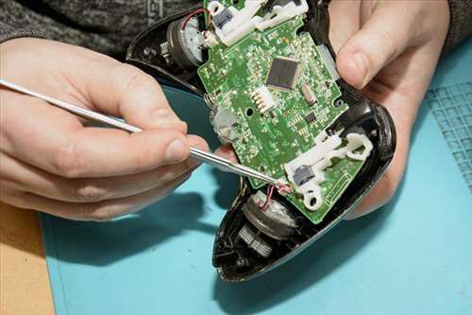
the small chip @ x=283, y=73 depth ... 35 cm
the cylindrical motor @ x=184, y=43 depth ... 37 cm
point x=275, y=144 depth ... 35 cm
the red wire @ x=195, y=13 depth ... 38 cm
